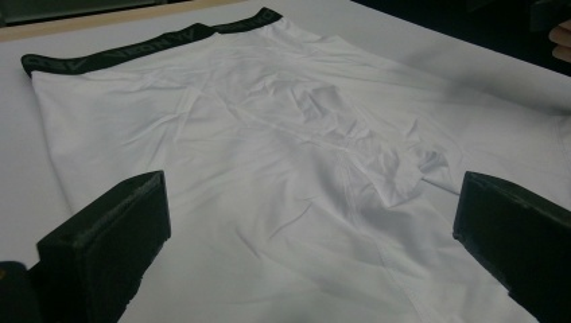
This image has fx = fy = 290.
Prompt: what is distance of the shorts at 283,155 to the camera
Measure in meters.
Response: 0.231

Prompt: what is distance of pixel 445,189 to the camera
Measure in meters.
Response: 0.230

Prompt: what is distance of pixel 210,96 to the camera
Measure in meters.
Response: 0.276

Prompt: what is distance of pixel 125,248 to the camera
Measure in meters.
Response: 0.067

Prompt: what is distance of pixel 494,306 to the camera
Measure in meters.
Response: 0.163

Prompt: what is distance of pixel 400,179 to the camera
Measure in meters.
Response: 0.214

